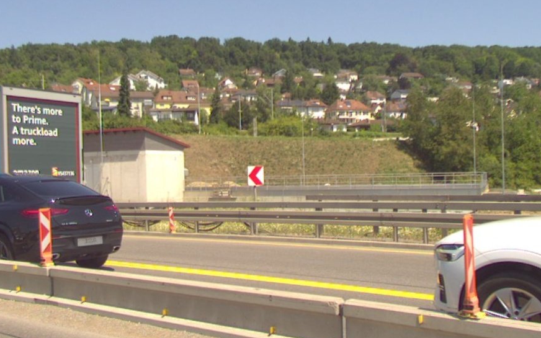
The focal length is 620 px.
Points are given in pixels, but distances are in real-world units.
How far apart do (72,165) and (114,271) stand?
21.9ft

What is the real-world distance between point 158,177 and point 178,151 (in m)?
3.04

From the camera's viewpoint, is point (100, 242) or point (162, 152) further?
point (162, 152)

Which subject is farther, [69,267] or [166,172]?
[166,172]

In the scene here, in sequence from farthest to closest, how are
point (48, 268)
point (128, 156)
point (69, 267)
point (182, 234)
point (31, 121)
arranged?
1. point (128, 156)
2. point (182, 234)
3. point (31, 121)
4. point (69, 267)
5. point (48, 268)

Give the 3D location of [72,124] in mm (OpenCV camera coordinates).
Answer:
(-5282, -1162, 16125)

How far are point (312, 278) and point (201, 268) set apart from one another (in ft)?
7.63

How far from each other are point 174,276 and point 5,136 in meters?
7.66

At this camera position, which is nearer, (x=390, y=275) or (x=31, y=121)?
(x=390, y=275)

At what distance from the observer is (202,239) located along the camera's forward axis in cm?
1587

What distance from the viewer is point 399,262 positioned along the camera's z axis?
422 inches

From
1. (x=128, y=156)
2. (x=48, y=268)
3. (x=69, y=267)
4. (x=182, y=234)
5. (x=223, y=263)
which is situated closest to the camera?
(x=48, y=268)

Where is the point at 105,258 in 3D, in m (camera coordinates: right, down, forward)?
(-2.48, 1.30, 9.06)

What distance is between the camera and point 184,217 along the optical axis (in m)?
17.2

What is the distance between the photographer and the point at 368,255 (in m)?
11.9

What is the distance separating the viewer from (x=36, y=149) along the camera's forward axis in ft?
50.0

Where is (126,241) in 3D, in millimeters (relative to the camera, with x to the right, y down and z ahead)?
(-2188, 1067, 9222)

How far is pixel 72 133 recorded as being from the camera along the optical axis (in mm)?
16255

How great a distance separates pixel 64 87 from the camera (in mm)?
15895

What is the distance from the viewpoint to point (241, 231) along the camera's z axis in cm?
1770

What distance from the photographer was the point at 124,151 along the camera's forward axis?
36.7 m

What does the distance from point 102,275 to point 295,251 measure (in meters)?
4.31

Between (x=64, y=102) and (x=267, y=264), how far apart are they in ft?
27.3
